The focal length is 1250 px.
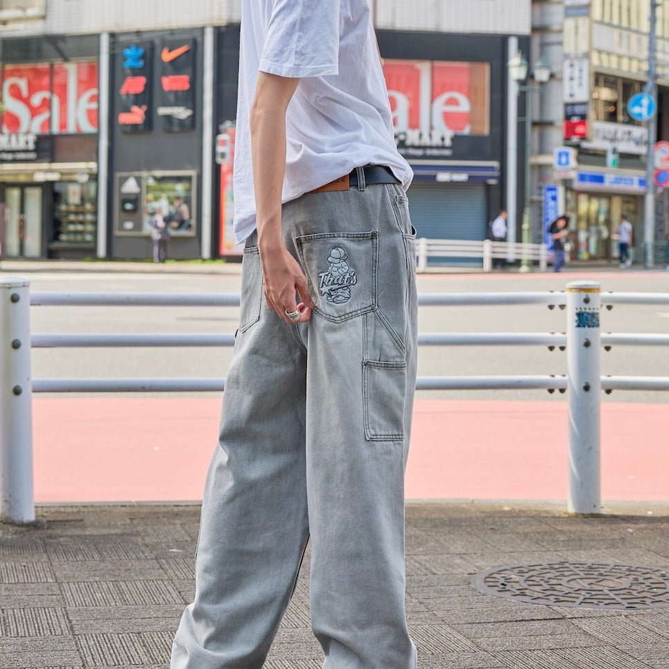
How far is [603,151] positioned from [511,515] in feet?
130

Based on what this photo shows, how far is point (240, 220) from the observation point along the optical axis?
9.40 feet

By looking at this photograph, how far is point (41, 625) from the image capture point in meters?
3.56

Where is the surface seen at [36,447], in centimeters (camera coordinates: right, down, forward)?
(-176, 67, 739)

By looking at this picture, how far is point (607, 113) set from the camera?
144ft

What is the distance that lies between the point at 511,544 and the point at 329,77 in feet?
8.43

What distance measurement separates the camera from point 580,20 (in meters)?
41.5

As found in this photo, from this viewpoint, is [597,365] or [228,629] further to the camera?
[597,365]

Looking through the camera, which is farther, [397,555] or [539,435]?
[539,435]

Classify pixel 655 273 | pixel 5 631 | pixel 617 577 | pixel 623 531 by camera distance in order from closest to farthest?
1. pixel 5 631
2. pixel 617 577
3. pixel 623 531
4. pixel 655 273

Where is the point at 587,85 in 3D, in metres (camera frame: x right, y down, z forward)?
(8.19, -8.08, 40.47)

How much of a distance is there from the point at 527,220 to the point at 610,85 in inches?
388

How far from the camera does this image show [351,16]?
272 cm

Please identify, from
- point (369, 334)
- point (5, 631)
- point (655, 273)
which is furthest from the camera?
point (655, 273)

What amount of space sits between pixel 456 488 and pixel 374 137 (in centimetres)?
376

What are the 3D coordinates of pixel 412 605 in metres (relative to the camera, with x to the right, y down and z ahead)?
(0.24, 0.84, 3.87)

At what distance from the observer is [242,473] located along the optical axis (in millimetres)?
2822

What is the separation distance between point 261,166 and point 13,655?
5.00 feet

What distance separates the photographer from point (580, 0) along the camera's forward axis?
1622 inches

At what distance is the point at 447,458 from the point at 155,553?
2.98m

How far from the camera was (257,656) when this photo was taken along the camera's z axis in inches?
111

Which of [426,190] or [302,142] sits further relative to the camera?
[426,190]

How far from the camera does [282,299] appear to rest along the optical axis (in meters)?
2.66
